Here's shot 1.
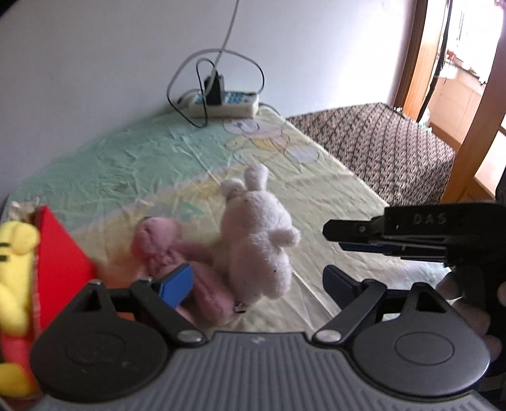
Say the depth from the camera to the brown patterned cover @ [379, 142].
roughly 0.710 m
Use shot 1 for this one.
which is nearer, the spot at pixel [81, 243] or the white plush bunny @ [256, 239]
the white plush bunny @ [256, 239]
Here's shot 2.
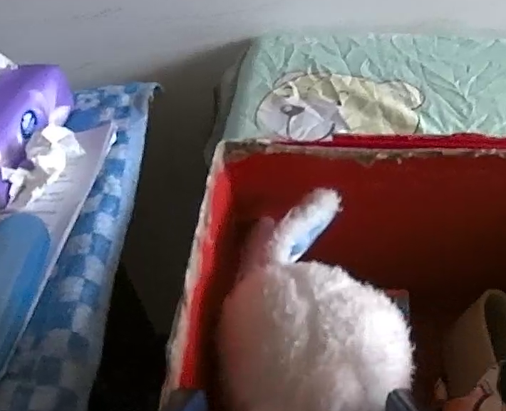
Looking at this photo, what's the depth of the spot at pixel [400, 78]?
roughly 0.498 m
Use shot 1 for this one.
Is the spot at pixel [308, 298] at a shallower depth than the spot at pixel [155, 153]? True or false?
true
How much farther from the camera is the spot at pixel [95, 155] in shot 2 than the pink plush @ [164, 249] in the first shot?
0.230 m
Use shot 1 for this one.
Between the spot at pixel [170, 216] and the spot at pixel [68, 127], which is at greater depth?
the spot at pixel [68, 127]
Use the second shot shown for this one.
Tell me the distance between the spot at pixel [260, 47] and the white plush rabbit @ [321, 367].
roughly 0.469 m
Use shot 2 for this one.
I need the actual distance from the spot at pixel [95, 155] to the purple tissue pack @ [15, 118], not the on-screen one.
roughly 0.085 m
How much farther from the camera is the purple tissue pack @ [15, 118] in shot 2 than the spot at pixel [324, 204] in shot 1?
0.106 m
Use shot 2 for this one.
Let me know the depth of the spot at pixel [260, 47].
roughly 0.568 m
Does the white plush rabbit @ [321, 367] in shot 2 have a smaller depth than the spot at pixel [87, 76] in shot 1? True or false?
true
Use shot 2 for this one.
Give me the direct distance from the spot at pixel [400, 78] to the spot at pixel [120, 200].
roughly 0.289 m
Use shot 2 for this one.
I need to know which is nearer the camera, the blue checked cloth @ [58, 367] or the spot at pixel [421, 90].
the blue checked cloth @ [58, 367]
